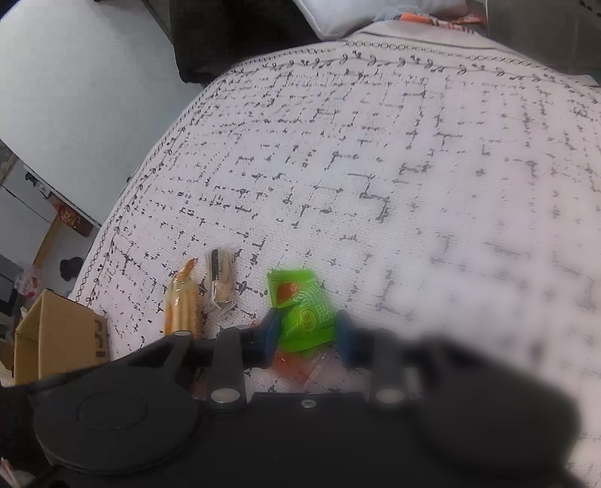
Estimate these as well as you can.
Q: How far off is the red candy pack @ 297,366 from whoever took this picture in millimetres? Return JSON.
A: {"value_mm": 155}
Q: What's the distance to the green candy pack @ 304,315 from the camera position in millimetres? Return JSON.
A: {"value_mm": 136}
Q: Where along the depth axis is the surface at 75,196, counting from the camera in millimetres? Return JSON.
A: {"value_mm": 934}
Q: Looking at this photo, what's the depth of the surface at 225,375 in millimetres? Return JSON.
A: {"value_mm": 65}
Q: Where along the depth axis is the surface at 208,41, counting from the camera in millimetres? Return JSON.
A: {"value_mm": 374}
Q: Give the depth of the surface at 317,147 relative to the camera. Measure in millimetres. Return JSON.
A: {"value_mm": 255}
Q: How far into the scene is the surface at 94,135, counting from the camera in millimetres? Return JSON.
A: {"value_mm": 918}
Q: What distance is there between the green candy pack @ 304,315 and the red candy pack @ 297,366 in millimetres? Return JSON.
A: {"value_mm": 42}
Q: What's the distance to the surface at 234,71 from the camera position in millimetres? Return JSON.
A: {"value_mm": 416}
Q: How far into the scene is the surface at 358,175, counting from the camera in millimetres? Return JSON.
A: {"value_mm": 224}
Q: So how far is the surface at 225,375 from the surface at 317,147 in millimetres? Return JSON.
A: {"value_mm": 231}
